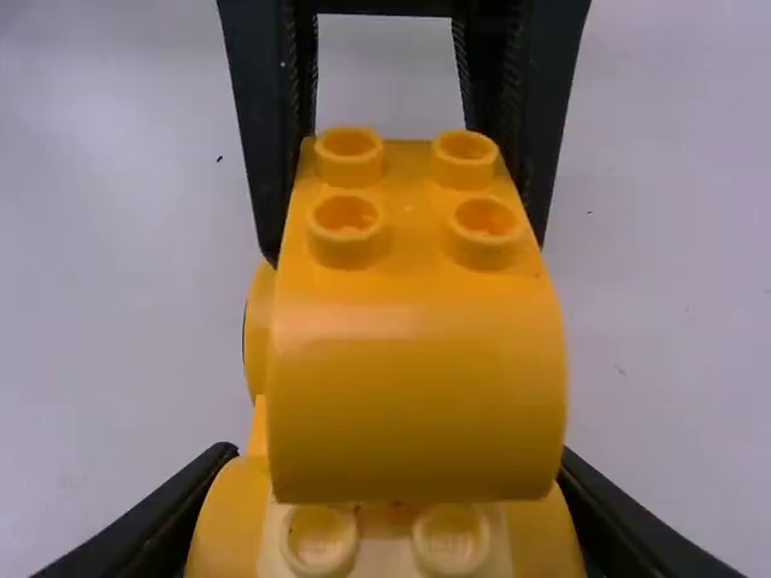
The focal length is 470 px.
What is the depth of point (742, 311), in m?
0.131
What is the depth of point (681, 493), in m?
0.101
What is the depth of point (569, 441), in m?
0.108
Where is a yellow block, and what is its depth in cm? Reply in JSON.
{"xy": [405, 361], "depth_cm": 5.0}
